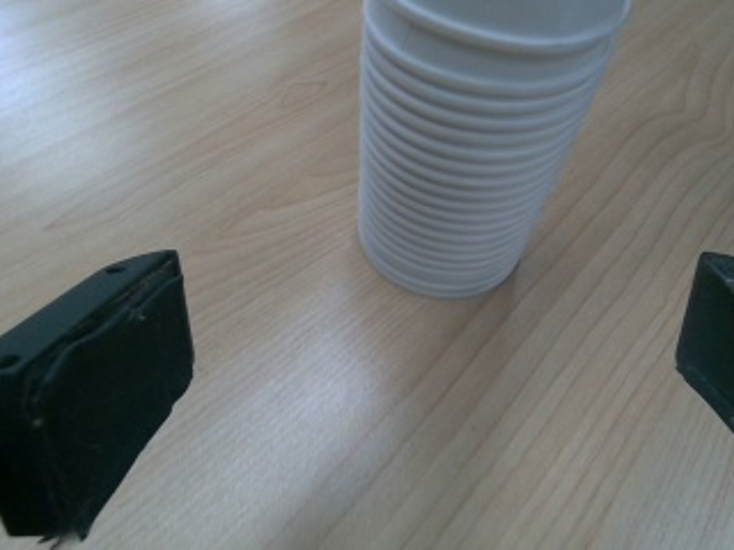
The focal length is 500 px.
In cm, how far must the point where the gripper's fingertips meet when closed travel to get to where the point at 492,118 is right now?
4.8

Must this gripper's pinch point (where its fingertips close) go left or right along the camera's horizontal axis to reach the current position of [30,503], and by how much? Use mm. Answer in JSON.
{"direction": "left", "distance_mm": 54}

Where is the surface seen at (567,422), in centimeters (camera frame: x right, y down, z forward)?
(7.1, 5.3, 17.2)

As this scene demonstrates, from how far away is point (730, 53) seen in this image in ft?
1.040

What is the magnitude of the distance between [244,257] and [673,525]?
18.3cm

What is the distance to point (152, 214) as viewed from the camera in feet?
0.736

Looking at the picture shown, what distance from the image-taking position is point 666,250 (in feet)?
0.714

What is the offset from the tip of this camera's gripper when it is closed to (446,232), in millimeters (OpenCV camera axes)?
(14, -10, 61)

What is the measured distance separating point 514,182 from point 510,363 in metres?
0.071

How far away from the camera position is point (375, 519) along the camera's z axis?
154 mm

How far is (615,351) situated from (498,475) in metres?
0.070

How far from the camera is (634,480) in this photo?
16.0 cm

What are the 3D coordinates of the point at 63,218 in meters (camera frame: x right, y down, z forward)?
(-0.129, -0.024, 0.222)

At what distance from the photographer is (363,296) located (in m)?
0.201

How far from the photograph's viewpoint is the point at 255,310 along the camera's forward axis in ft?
0.645

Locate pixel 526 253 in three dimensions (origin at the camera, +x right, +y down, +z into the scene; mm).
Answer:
(70, -10, 215)

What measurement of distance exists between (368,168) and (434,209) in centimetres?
3.0

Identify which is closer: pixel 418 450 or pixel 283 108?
pixel 418 450

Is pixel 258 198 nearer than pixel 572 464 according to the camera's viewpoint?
No

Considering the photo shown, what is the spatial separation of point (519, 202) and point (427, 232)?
32mm

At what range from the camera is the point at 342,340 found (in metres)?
0.190

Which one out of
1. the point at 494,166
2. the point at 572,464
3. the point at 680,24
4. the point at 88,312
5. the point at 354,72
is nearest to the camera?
the point at 88,312

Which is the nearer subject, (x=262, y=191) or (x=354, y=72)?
(x=262, y=191)

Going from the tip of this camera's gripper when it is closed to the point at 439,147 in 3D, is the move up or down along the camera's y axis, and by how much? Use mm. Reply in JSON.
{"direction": "up", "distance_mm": 32}

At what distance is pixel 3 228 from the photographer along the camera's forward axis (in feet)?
0.716

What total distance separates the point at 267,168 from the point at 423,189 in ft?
0.362

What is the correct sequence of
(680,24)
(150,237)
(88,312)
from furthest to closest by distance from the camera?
(680,24) → (150,237) → (88,312)
